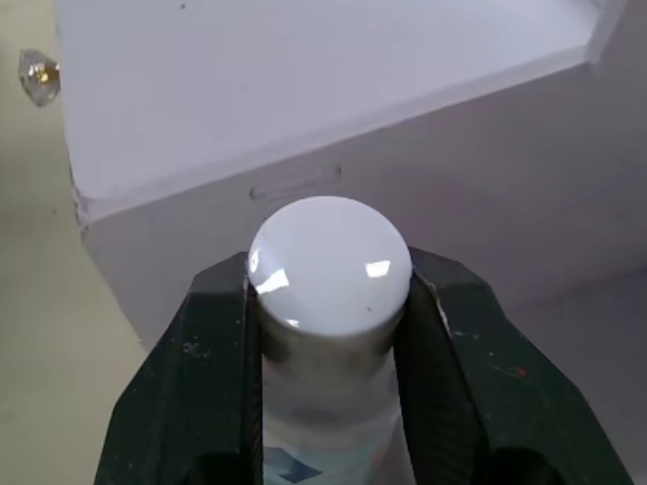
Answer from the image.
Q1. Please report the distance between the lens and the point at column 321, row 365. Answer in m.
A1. Somewhere near 0.085 m.

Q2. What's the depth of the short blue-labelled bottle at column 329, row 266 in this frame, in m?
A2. It's roughly 0.084 m from the lens.

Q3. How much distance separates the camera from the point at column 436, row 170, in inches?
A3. I'd estimate 5.2 in.

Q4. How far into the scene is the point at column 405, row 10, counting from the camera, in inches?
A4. I'd estimate 5.5 in.

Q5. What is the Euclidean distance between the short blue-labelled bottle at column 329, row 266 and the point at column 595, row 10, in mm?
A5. Approximately 91 mm.

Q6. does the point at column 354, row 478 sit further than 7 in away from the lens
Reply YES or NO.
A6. NO

